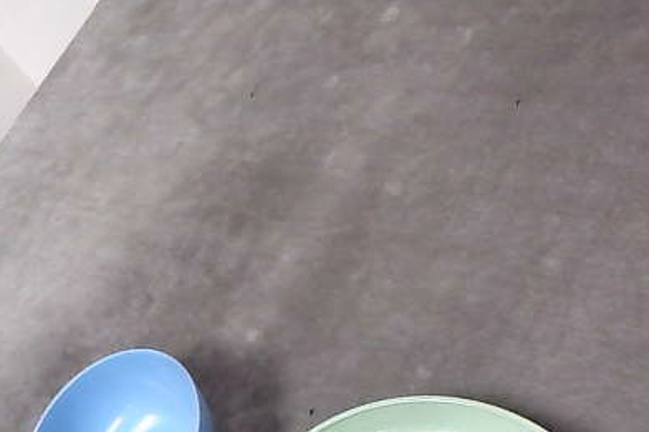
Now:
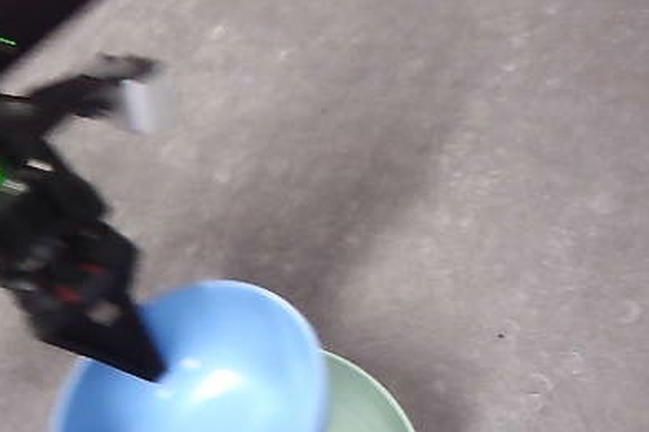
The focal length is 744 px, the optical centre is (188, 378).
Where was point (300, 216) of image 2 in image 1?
[485, 234]
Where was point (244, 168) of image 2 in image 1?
[418, 176]
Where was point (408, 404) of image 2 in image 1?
out of view
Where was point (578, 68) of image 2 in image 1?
out of view
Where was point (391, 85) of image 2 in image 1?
[604, 63]
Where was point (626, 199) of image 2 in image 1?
out of view
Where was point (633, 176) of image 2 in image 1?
out of view
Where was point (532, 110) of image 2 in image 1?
out of view
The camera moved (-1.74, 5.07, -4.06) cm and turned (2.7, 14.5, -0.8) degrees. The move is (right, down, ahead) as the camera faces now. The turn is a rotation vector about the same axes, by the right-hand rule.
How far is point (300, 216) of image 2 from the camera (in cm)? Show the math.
In image 1: (485, 234)
Lens distortion: small
Without the rotation = (485, 234) rotated by (-2.7, -14.5, 0.8) degrees = (283, 281)
Disparity in y = 281 - 216 = 65 px
Pixels from centre = 281 - 378 = -97 px
Depth = (focal length × move down - pixels from centre × move ahead) / disparity = (744 × 5.07 - (-97) × (-4.06)) / 65 = (3772.08 - 393.82) / 65 = 3378.26 / 65 = 52.0 cm
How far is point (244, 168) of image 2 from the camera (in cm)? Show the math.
In image 1: (418, 176)
Lens distortion: small
Without the rotation = (418, 176) rotated by (-2.7, -14.5, 0.8) degrees = (224, 223)
Disparity in y = 223 - 168 = 55 px
Pixels from centre = 223 - 378 = -155 px
Depth = (focal length × move down - pixels from centre × move ahead) / disparity = (744 × 5.07 - (-155) × (-4.06)) / 55 = (3772.08 - 629.3) / 55 = 3142.78 / 55 = 57.1 cm
